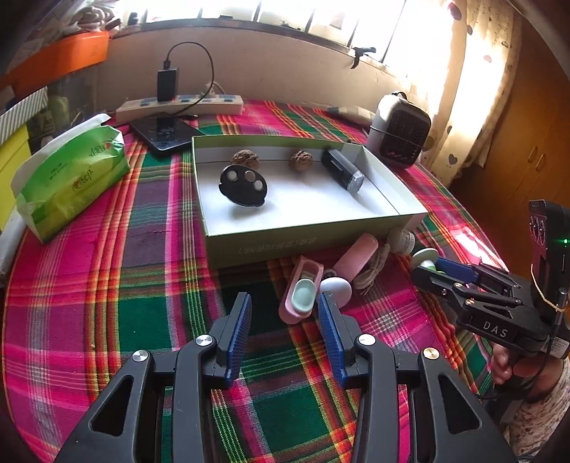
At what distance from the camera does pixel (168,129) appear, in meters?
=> It's roughly 0.258 m from the lens.
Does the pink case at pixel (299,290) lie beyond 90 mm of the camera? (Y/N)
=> Y
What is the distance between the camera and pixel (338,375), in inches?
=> About 2.7 in.
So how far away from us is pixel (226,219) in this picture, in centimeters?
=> Maybe 18.2 cm.
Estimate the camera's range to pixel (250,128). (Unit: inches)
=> The depth is 12.6 in.
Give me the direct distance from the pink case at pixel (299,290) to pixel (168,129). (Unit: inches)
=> Estimated: 11.4 in.
